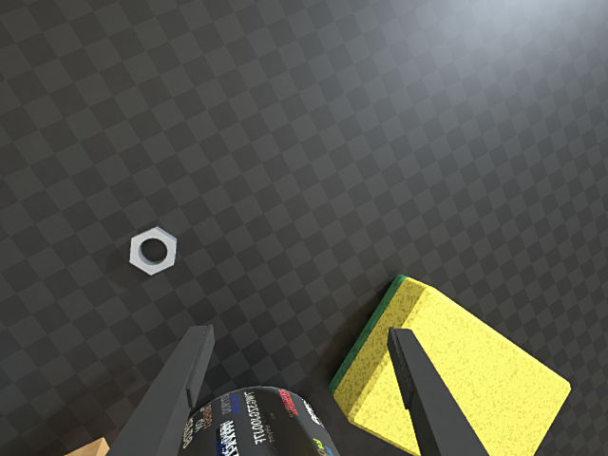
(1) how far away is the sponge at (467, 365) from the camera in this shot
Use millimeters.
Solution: ~169 mm.
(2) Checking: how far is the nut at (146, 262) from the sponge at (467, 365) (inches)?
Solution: ~5.7 in.
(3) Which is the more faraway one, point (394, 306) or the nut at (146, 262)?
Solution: Point (394, 306).
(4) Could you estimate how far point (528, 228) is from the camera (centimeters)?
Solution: ~20.5 cm.
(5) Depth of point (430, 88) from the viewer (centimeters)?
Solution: ~18.0 cm.
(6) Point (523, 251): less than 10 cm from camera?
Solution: Nope.
